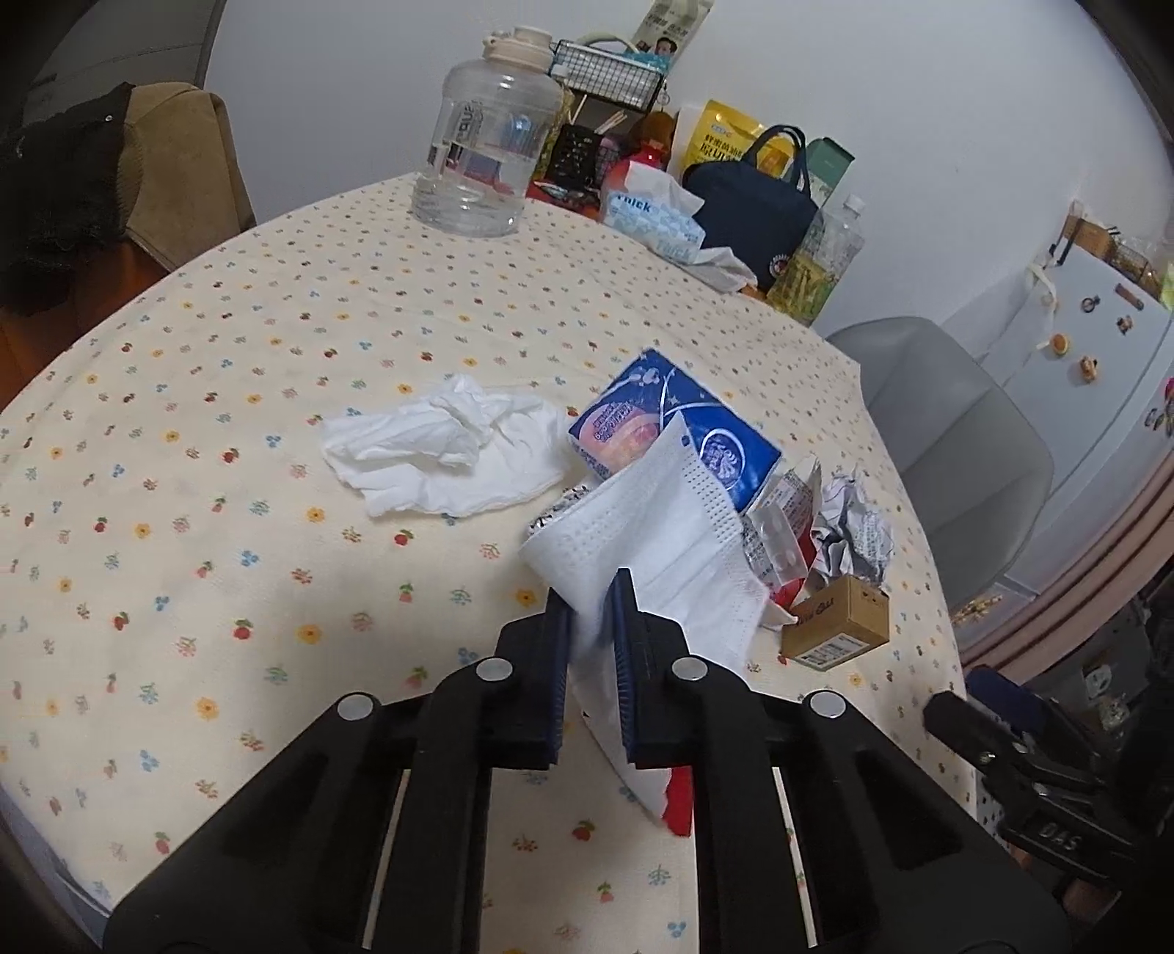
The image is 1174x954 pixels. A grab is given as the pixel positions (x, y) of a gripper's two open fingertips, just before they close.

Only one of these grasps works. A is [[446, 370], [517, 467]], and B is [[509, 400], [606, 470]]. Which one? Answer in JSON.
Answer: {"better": "A", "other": "slips"}

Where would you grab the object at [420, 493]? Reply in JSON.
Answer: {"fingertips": [[418, 382], [504, 481]]}

